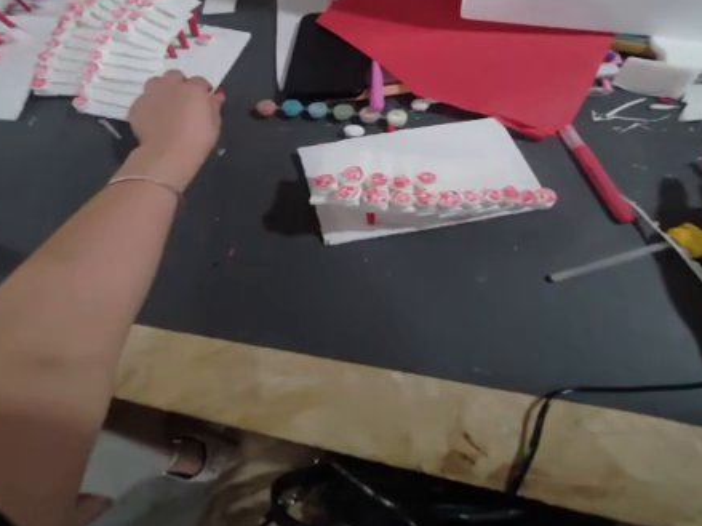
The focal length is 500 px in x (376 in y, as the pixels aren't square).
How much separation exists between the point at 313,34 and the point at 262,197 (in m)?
0.261

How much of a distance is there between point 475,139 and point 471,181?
0.069m

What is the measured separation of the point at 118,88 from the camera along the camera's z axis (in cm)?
46.5

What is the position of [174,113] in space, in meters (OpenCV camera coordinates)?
(-0.154, -0.169, 0.403)

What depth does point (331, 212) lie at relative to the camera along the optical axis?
411 millimetres

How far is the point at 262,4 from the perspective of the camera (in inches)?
21.04

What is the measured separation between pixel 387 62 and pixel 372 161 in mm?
189

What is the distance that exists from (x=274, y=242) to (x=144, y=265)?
0.109m

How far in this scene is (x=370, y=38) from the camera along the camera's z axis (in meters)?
0.477

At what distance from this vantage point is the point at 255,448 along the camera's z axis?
21.60 inches

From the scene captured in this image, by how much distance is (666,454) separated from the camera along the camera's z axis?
35.6cm

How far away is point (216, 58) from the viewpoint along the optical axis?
0.492 m

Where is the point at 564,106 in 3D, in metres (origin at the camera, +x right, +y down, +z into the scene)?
(0.196, -0.188, 0.440)

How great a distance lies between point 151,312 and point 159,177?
139mm

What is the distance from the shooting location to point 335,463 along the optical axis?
0.448 m

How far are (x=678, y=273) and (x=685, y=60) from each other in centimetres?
27.5

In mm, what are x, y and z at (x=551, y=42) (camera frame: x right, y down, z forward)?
(203, -289, 462)

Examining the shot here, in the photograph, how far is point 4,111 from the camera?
1.642 ft
